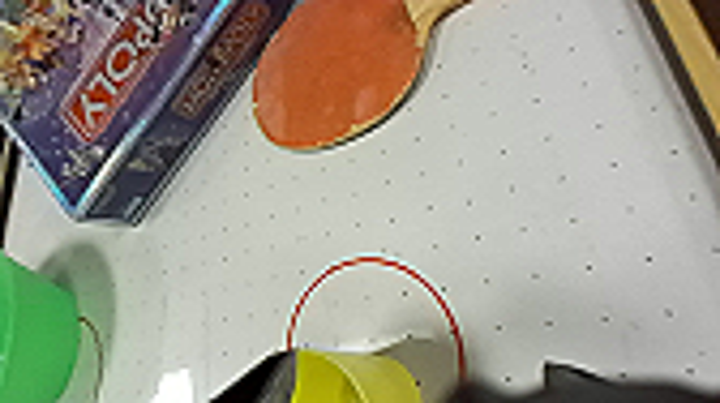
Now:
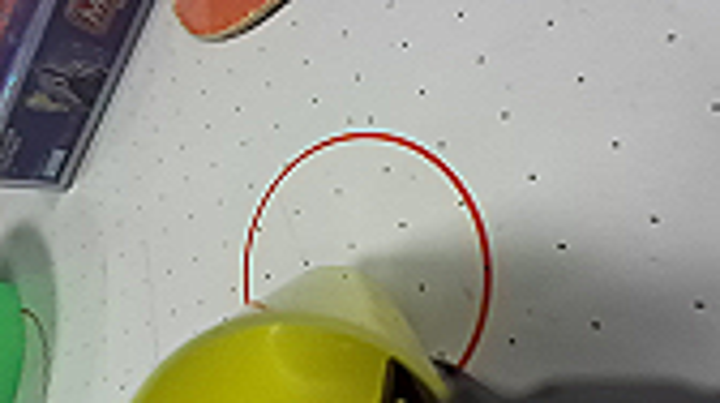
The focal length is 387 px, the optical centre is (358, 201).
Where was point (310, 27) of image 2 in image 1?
[363, 169]
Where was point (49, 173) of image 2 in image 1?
[126, 214]
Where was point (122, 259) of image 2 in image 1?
[182, 299]
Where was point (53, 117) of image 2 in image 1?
[143, 177]
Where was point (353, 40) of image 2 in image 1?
[392, 191]
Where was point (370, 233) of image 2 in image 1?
[387, 334]
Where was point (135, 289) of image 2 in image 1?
[192, 326]
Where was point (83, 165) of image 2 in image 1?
[152, 209]
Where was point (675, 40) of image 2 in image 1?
[589, 269]
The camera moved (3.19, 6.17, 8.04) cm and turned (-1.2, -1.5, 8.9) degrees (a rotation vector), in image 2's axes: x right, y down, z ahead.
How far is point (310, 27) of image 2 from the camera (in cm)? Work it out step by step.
Same point in image 1: (363, 169)
Lens distortion: small
Without the rotation = (363, 169) rotated by (1.2, 1.5, -8.9) degrees = (367, 160)
Shift in y = 160 - 27 = 133 px
Pixels from centre = 160 - 201 = -41 px
Depth = (focal length · move down - pixels from centre · move ahead) / shift = (387 · 6.17 - (-41) · 8.04) / 133 = (2387.79 - (-329.64)) / 133 = 2717.43 / 133 = 20.4 cm
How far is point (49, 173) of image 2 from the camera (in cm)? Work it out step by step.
Same point in image 1: (126, 214)
Lens distortion: small
Without the rotation = (126, 214) rotated by (1.2, 1.5, -8.9) degrees = (144, 240)
Shift in x = 144 - 49 = 95 px
Pixels from centre = 144 - 358 = -214 px
Depth = (focal length · move right - pixels from centre · move ahead) / shift = (387 · 3.19 - (-214) · 8.04) / 95 = (1234.53 - (-1720.56)) / 95 = 2955.09 / 95 = 31.1 cm
